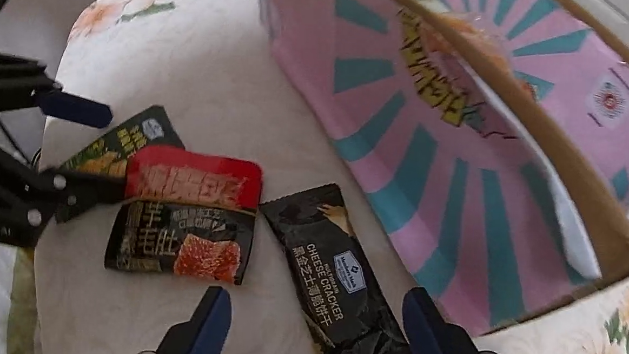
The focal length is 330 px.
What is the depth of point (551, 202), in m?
0.07
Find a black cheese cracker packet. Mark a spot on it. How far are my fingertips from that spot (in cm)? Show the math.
Where the fingertips would meet: at (316, 301), depth ≈ 12.9 cm
Black cheese cracker packet: at (341, 289), depth ≈ 14.0 cm
Ahead = object depth - fingertip depth = 14.0 - 12.9 = 1.1 cm
Right of the fingertips ≈ 1.1 cm
Down from the fingertips ≈ -0.2 cm
Total distance = √(ahead² + right² + down²) = √(1.1² + 1.1² + (-0.2)²) = 1.6 cm
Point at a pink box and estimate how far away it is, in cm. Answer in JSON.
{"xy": [422, 143], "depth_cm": 12.0}
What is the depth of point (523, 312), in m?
0.10
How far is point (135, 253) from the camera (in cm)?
14.0
